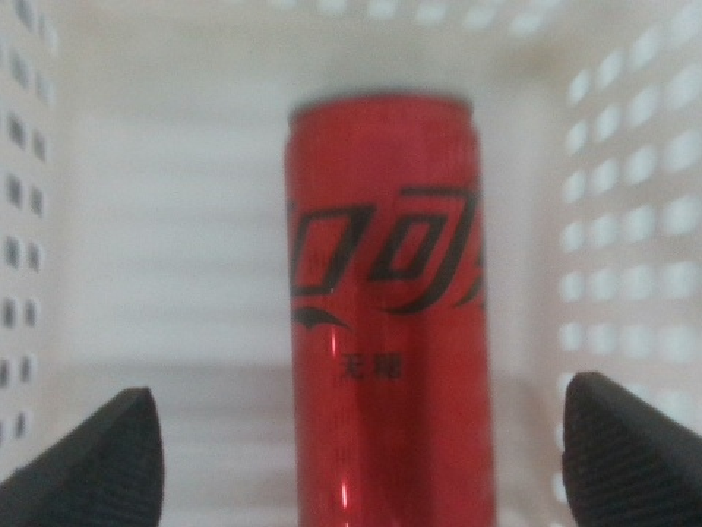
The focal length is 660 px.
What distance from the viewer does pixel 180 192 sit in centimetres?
21.5

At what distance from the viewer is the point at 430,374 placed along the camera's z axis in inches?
6.35

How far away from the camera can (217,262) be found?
214 mm

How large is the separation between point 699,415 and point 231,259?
0.14 metres

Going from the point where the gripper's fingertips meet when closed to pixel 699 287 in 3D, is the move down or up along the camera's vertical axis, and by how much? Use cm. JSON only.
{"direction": "up", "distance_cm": 2.4}

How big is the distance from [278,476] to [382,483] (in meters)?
0.06

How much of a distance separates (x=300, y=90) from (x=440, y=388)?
0.11m

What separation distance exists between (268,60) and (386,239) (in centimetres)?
9.3

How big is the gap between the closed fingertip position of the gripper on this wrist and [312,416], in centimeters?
4.9

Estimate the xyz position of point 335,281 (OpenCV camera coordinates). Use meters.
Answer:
(-0.004, 0.005, 0.163)

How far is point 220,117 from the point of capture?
0.22 metres

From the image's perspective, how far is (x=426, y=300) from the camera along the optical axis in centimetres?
16.3

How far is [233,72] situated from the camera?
219 mm

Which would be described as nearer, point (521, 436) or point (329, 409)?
point (329, 409)

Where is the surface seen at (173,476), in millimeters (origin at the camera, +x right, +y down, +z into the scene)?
(-55, 66, 205)

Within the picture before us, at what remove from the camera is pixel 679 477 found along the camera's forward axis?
82 mm

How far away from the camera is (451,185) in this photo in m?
0.17

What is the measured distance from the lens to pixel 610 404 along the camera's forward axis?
10.2 cm

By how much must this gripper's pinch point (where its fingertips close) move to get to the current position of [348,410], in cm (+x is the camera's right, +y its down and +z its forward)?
(-0.4, 0.6, 4.0)

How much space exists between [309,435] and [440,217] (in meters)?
0.06

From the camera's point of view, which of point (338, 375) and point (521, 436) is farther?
point (521, 436)

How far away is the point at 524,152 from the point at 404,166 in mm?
76

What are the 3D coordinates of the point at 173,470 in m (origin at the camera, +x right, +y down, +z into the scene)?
(-0.055, 0.064, 0.206)

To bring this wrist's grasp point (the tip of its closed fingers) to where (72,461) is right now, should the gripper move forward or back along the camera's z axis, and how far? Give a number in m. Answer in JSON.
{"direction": "back", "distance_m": 0.029}

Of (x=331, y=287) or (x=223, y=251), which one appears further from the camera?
(x=223, y=251)
